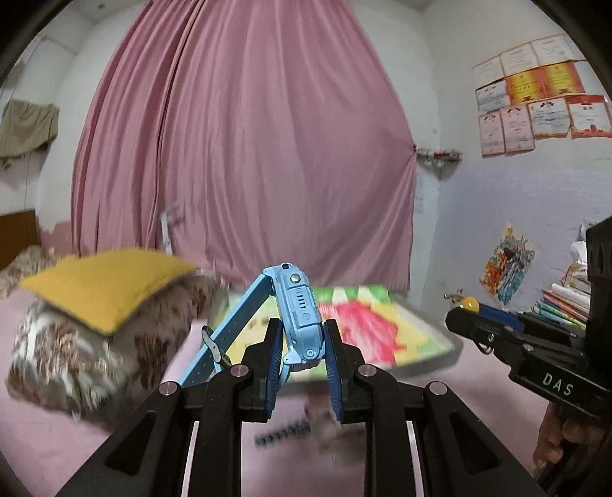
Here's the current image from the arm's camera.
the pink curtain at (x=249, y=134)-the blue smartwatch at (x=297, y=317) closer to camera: blue smartwatch
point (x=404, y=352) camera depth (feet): 1.0
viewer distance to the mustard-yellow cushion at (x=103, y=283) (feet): 1.3
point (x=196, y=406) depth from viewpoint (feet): 0.2
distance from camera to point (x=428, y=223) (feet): 4.8
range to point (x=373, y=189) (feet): 4.3
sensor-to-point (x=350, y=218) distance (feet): 4.4
